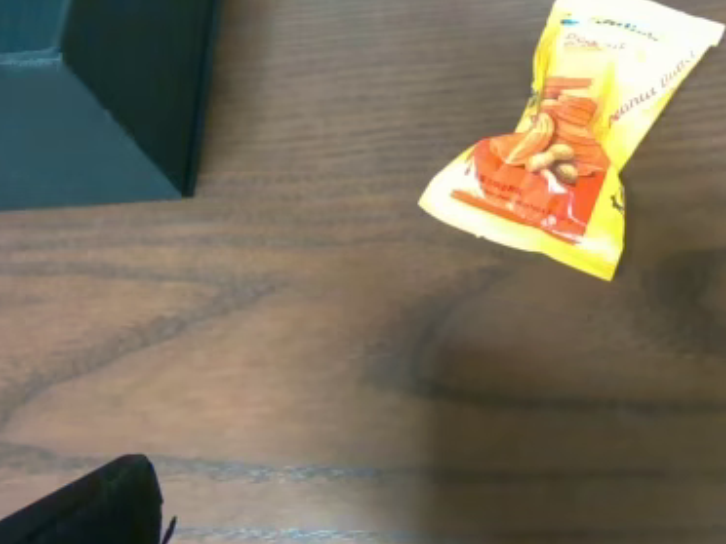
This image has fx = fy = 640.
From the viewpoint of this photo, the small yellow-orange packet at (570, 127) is 19.2 centimetres away.
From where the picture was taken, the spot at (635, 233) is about 21.1 centimetres away.
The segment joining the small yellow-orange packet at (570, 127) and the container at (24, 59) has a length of 15.2 centimetres.
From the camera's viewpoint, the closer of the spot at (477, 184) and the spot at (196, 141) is the spot at (477, 184).
